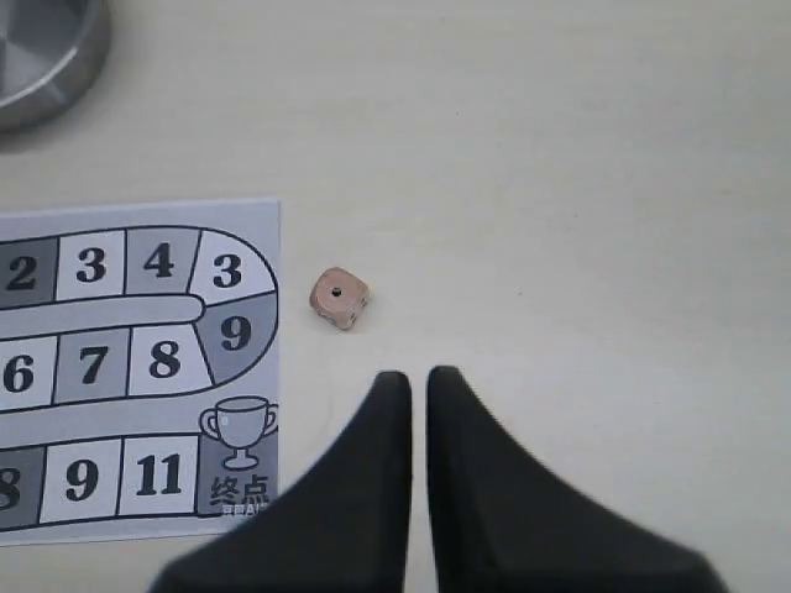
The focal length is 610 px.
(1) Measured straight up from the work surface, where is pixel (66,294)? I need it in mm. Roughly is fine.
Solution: About 0mm
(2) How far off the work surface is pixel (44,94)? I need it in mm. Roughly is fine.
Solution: About 39mm
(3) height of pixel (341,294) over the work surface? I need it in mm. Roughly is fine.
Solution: About 28mm
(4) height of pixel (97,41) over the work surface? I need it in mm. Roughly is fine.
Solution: About 35mm
